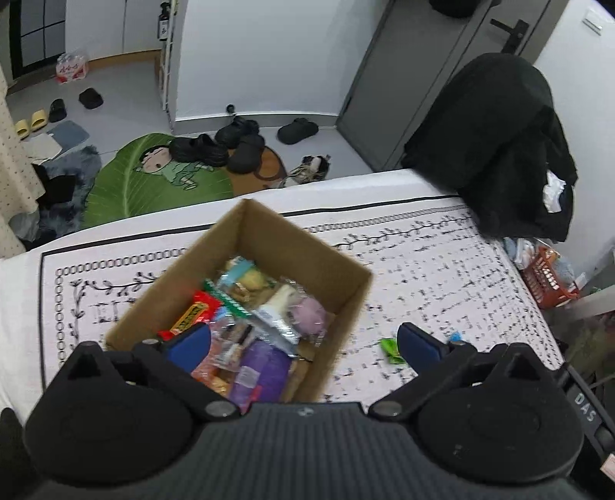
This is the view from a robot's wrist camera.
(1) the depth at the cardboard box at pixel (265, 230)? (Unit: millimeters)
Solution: 290 mm
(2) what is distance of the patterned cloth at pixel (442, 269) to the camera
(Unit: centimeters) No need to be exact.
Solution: 42 cm
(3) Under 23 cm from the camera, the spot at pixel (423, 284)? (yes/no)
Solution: No
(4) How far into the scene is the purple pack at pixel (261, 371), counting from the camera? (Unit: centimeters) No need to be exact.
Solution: 23 cm
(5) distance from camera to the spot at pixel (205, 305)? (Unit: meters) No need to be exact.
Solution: 0.26 m
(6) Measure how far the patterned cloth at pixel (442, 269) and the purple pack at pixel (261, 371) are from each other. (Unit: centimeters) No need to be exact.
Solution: 33 cm
